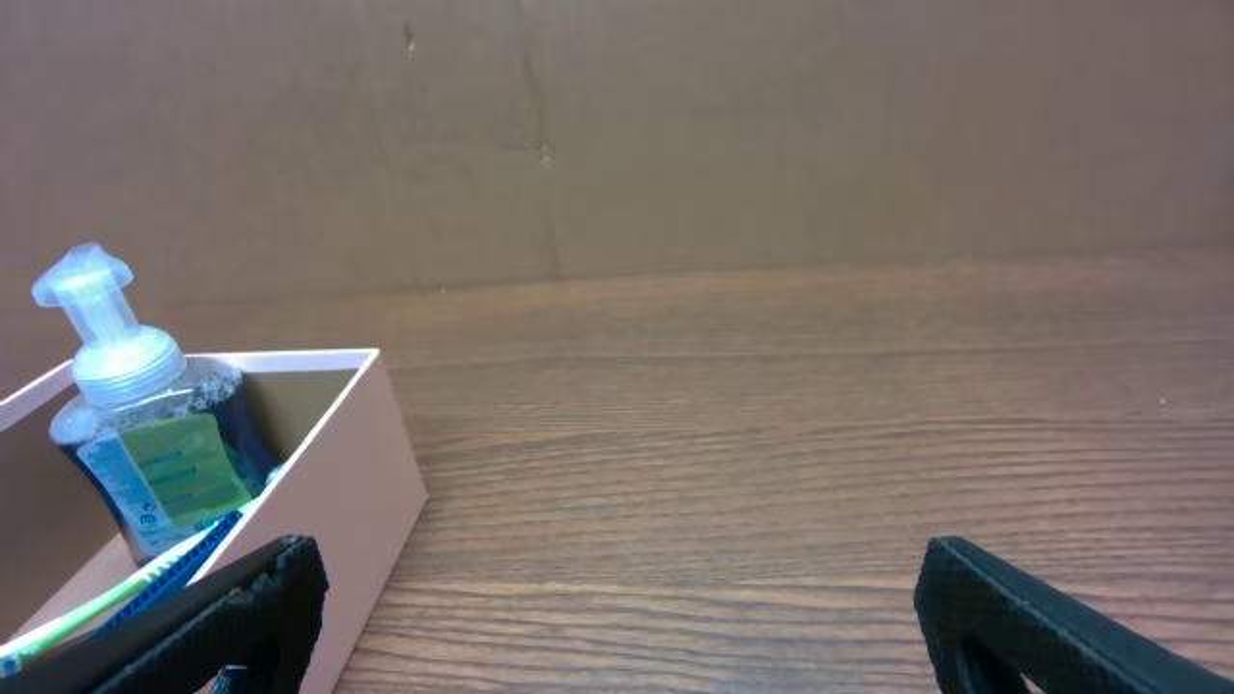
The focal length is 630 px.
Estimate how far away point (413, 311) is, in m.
0.60
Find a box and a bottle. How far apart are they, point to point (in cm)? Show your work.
Box: at (344, 498), depth ≈ 28.3 cm
Bottle: at (157, 430), depth ≈ 29.8 cm
Difference in the image plane ≈ 10.1 cm
Depth difference = 29.8 − 28.3 = 1.5 cm
Straight-line distance = √(difference in the image plane² + depth difference²) = √(10.1² + 1.5²) = 10.2 cm
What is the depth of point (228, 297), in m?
0.68
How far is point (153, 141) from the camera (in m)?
0.59
